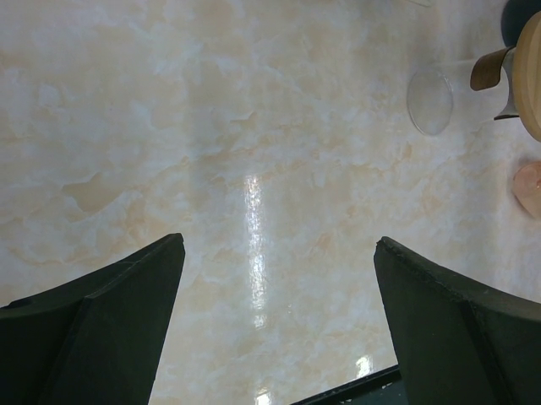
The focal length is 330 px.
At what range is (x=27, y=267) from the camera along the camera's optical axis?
249 mm

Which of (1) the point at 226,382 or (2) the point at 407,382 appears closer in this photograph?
(2) the point at 407,382

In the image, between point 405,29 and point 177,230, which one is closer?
point 177,230

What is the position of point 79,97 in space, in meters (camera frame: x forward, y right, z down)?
(0.256, -0.153, -0.083)

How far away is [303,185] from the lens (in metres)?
0.349

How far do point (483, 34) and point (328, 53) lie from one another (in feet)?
0.888

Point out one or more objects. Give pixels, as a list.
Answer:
- glass cup [431, 101]

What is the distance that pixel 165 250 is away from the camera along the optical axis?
12.7 centimetres

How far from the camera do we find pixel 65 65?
0.821 feet

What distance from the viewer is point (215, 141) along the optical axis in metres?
0.305

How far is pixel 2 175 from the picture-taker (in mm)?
238

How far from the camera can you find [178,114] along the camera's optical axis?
28.9 centimetres

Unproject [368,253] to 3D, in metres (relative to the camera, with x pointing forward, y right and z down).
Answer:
(0.394, 0.112, 0.060)

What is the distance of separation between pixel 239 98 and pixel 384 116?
0.591ft

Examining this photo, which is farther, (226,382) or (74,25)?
(226,382)

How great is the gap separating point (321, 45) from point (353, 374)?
0.380 meters

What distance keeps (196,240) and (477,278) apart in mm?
424

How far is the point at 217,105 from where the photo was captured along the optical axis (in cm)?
30.4
